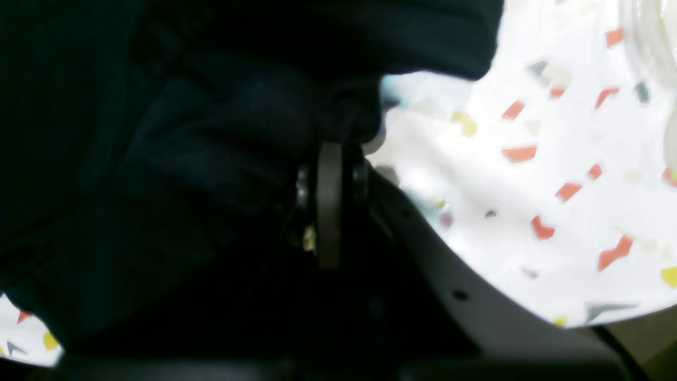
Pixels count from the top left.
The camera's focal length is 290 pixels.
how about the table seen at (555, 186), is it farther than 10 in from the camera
no
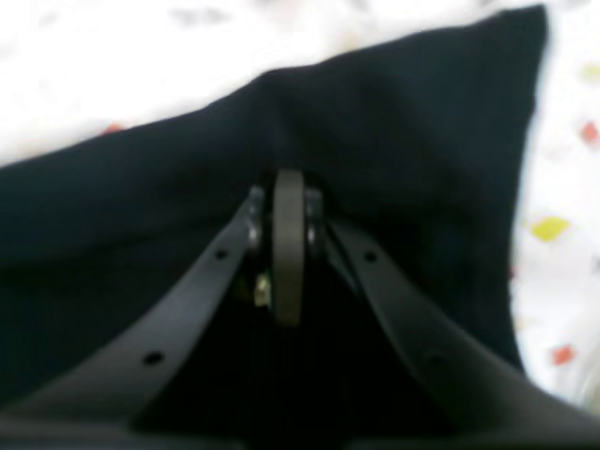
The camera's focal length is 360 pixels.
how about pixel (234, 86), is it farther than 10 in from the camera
no
